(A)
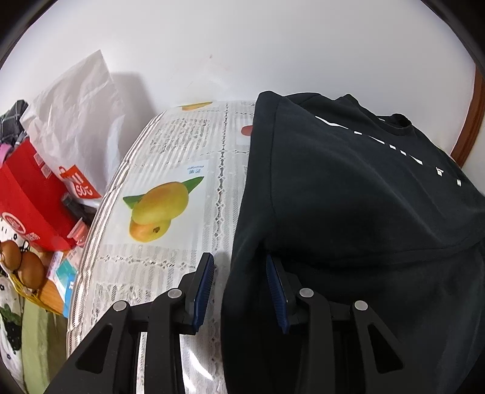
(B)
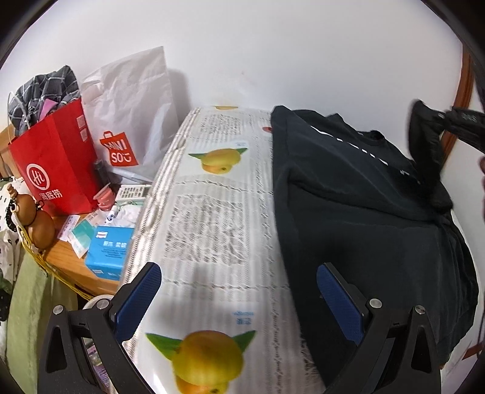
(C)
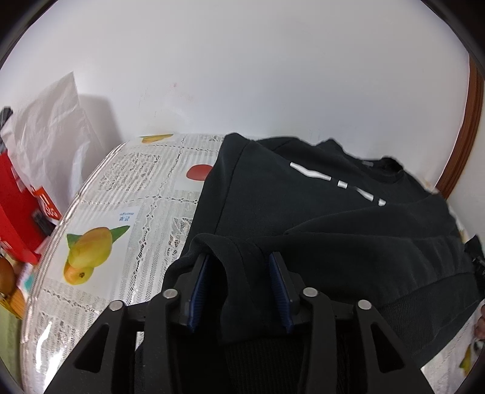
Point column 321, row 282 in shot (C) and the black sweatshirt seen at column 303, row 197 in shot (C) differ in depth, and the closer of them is point column 321, row 282 in shot (C).
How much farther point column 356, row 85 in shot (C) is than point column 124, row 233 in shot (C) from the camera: 8.6 cm.
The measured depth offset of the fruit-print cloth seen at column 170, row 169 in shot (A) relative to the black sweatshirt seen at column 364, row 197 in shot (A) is 5.2 cm.
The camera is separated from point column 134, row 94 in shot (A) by 26.9 cm.
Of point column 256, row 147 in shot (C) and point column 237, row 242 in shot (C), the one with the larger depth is point column 256, row 147 in shot (C).
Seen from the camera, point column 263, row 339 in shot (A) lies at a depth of 8.6 cm.
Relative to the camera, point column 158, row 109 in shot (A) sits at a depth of 30.8 cm.
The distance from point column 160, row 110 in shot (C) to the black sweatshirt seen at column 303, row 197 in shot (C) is 27.5 cm.
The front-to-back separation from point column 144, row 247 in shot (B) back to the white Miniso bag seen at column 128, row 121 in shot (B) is 13.4 cm.
